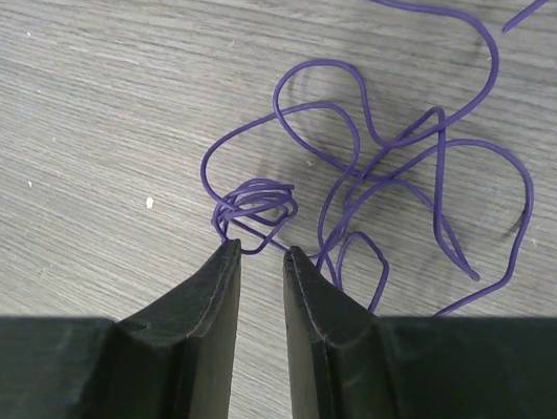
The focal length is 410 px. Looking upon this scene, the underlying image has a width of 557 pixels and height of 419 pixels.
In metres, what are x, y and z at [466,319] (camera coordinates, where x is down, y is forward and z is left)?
(0.009, 0.036, -0.016)

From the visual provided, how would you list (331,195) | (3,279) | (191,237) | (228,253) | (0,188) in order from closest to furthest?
(228,253)
(331,195)
(191,237)
(0,188)
(3,279)

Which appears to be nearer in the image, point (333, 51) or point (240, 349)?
point (333, 51)

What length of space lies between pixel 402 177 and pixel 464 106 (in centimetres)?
3.0

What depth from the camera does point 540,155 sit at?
0.13 metres

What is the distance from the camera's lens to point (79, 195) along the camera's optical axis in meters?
0.21

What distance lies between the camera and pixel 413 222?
0.15 meters

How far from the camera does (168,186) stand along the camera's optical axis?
0.18m

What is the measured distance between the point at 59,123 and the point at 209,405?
17.2cm

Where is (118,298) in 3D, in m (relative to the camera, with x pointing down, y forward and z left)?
(0.049, 0.224, 0.088)

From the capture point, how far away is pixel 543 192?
0.430ft

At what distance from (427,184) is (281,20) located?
0.08 meters

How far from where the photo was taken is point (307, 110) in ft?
0.49

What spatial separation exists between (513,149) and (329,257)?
0.08 m

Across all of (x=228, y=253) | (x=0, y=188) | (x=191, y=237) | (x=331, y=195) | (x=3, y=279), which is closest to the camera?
(x=228, y=253)

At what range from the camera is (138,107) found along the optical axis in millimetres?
177

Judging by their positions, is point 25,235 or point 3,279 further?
point 3,279

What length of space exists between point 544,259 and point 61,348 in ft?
0.49

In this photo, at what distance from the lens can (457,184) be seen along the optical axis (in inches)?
5.50

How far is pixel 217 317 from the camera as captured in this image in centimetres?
8.5

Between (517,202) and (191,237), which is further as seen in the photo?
(191,237)

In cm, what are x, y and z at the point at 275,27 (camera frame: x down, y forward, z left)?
(-6.4, 14.4, 0.1)

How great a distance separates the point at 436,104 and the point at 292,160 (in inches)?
2.15
